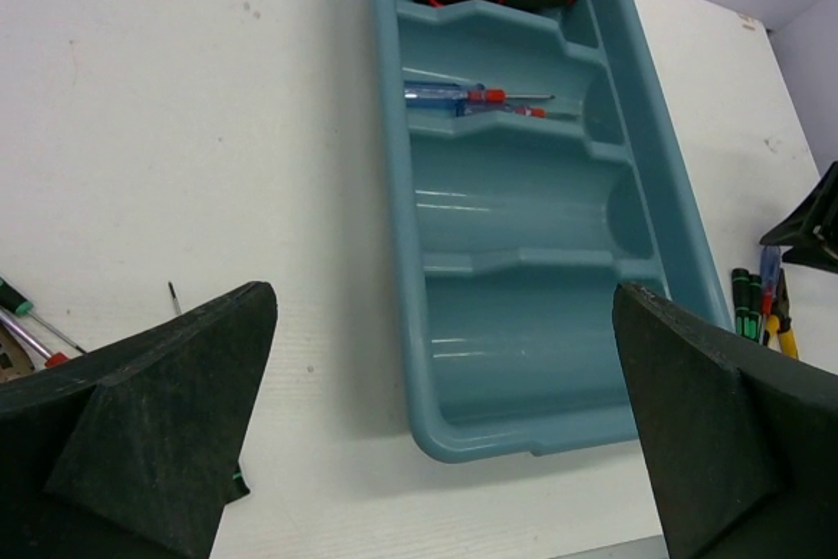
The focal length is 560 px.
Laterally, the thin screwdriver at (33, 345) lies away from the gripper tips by 24.2 cm left.
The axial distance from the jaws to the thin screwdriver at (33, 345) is 7.0 cm.
